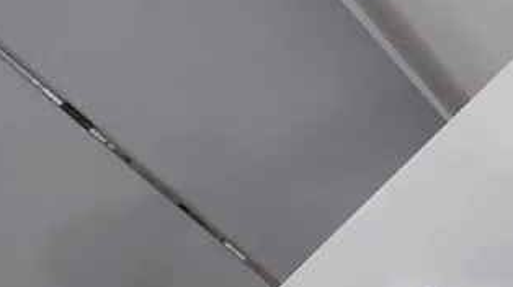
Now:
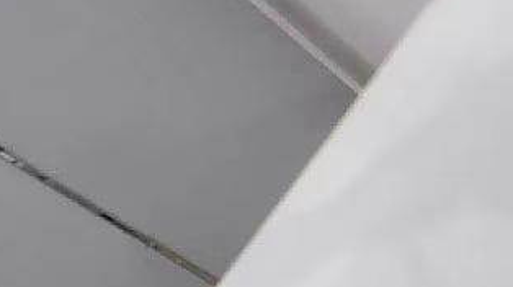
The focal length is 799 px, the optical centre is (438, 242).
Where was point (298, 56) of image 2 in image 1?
[392, 74]
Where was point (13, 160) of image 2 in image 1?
[104, 141]
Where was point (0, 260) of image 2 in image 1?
[73, 233]
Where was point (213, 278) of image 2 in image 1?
[274, 278]
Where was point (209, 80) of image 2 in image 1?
[303, 86]
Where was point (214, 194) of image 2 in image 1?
[290, 200]
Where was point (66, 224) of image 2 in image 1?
[141, 207]
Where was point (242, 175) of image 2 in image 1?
[320, 184]
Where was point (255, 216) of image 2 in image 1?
[326, 227]
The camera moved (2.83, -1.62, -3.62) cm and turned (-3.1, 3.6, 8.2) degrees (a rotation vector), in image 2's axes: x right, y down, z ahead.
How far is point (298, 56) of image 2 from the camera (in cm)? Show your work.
Match in image 1: (392, 74)
Lens distortion: small
With the camera's turn undone = (392, 74) rotated by (3.1, -3.6, -8.2) degrees = (313, 39)
Shift in y = 39 − 56 = -17 px
Pixels from centre = 39 − 242 = -203 px
Depth = (focal length × move down − pixels from centre × move ahead) ÷ shift = (799 × (-1.62) − (-203) × (-3.62)) ÷ (-17) = (-1294.38 − 734.86) ÷ (-17) = -2029.24 ÷ (-17) = 119.4 cm
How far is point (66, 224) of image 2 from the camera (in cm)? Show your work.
Match in image 1: (141, 207)
Lens distortion: small
With the camera's turn undone = (141, 207) rotated by (3.1, -3.6, -8.2) degrees = (77, 210)
Shift in y = 210 − 224 = -14 px
Pixels from centre = 210 − 242 = -32 px
Depth = (focal length × move down − pixels from centre × move ahead) ÷ shift = (799 × (-1.62) − (-32) × (-3.62)) ÷ (-14) = (-1294.38 − 115.84) ÷ (-14) = -1410.22 ÷ (-14) = 100.7 cm
